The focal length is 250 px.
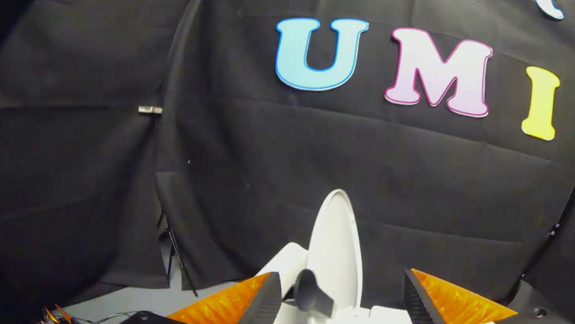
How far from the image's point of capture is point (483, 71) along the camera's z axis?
0.607 meters

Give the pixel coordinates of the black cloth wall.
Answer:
(433,190)

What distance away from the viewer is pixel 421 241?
2.668 feet

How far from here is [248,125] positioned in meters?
0.981

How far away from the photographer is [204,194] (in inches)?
45.44

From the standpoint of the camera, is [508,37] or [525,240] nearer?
[508,37]

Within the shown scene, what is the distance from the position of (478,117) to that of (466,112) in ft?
0.157

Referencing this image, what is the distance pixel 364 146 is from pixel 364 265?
572mm

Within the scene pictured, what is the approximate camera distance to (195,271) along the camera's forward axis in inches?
50.64

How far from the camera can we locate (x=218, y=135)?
105.3 centimetres

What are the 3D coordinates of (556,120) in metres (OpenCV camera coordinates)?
(0.972, -0.190, 0.498)

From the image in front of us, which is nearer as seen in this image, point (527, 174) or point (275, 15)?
point (527, 174)

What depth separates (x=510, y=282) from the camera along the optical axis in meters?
0.668

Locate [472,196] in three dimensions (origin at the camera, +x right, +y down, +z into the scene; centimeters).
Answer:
(64.7, 14.6, 70.5)

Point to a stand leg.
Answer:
(177,260)

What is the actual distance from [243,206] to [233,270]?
1.665ft

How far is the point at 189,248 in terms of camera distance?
48.37 inches

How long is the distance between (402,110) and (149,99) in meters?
1.012
